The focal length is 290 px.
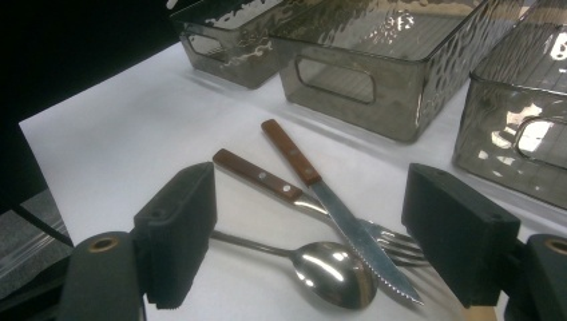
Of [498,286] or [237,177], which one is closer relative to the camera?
[498,286]

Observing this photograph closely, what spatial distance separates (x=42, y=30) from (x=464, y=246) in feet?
3.77

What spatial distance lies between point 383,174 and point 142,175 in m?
0.23

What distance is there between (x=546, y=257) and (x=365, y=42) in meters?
0.38

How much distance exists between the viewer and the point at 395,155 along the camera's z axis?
0.785ft

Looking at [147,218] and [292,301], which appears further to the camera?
[292,301]

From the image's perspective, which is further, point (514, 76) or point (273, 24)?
point (273, 24)

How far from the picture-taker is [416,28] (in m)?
0.38

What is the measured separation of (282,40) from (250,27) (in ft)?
0.25

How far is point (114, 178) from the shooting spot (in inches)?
11.69

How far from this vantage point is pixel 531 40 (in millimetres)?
248

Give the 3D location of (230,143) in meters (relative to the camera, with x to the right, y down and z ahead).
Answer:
(-0.053, -0.017, 0.297)

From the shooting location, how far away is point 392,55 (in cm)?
34.8

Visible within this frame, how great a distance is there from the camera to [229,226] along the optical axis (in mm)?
225

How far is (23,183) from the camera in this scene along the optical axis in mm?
1193

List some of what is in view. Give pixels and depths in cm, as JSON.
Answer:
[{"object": "knife", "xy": [314, 187], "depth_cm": 22.3}]

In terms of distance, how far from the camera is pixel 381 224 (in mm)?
199

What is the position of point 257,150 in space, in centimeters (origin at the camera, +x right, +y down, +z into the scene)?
(-2.5, -1.0, 28.1)
